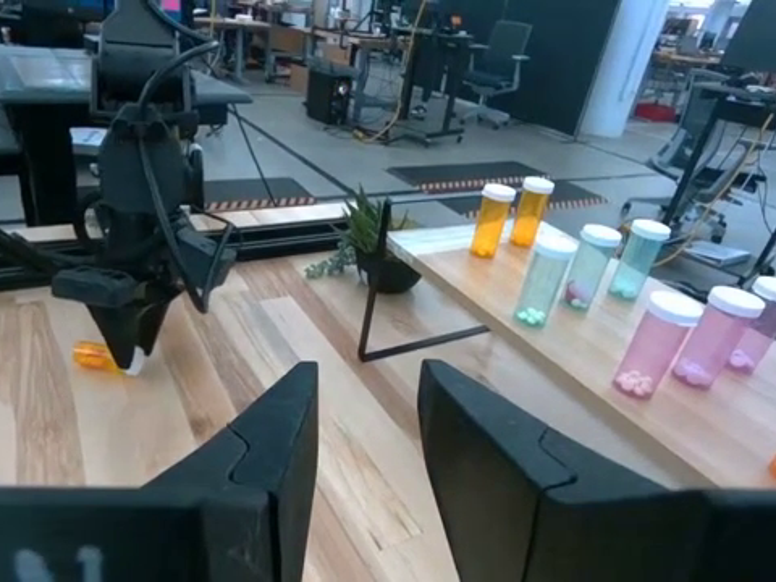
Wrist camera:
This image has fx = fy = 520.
in the photo, does the white cap near (736, 301) have to go down or up to get to the bottle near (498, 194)?
=> up
In camera depth, does carrying the white cap near (736, 301) to the bottle take it farther from the lens or closer to the lens?
=> farther
Say right or left: which way should the white cap near (736, 301) move to be centred horizontally in this photo?
=> left
what side of the gripper is the bottle on, horizontally speaking, in this image?
=> right
